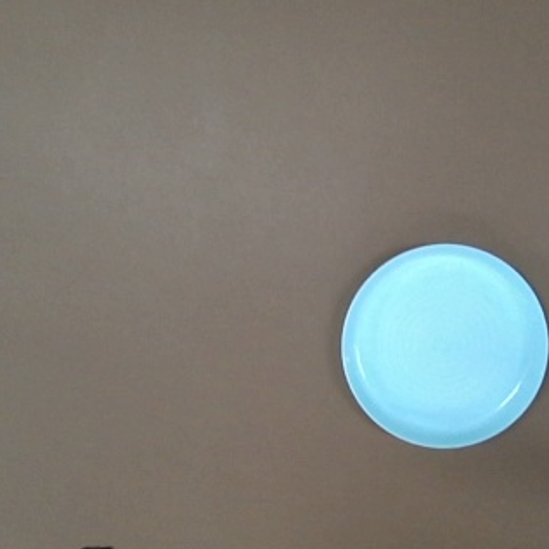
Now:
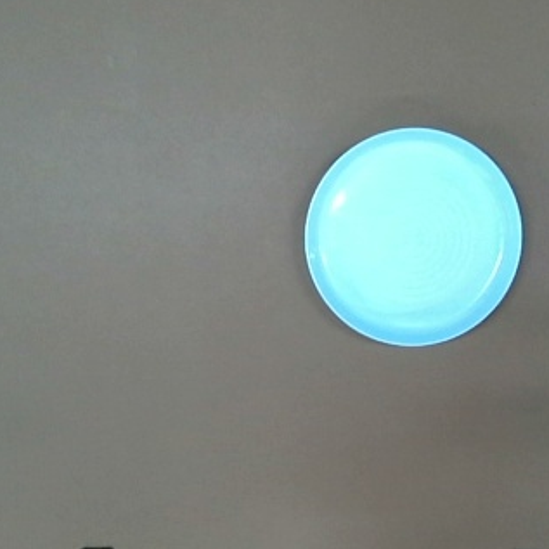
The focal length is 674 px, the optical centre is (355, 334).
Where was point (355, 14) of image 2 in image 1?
[433, 129]
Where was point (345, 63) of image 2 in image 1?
[414, 171]
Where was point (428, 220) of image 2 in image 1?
[462, 332]
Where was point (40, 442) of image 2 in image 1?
[51, 460]
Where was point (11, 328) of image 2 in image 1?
[47, 347]
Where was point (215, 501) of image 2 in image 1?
out of view
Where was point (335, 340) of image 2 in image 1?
[351, 423]
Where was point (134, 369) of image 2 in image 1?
[155, 410]
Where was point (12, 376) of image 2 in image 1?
[38, 393]
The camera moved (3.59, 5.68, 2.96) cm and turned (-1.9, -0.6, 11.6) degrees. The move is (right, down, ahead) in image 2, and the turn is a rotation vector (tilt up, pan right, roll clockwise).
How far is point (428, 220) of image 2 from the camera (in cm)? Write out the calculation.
In image 1: (462, 332)
Lens distortion: small
With the camera's turn undone = (462, 332) rotated by (1.9, 0.6, -11.6) degrees = (464, 288)
Parallax in y = 288 - 220 = 68 px
Pixels from centre = 288 - 334 = -46 px
Depth = (focal length * move down - pixels from centre * move ahead) / parallax = (674 * 5.68 - (-46) * 2.96) / 68 = (3828.32 - (-136.16)) / 68 = 3964.48 / 68 = 58.3 cm
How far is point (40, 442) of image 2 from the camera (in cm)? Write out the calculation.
In image 1: (51, 460)
Lens distortion: small
With the camera's turn undone = (51, 460) rotated by (1.9, 0.6, -11.6) degrees = (90, 494)
Parallax in y = 494 - 442 = 52 px
Pixels from centre = 494 - 334 = 160 px
Depth = (focal length * move down - pixels from centre * move ahead) / parallax = (674 * 5.68 - 160 * 2.96) / 52 = (3828.32 - 473.6) / 52 = 3354.72 / 52 = 64.5 cm
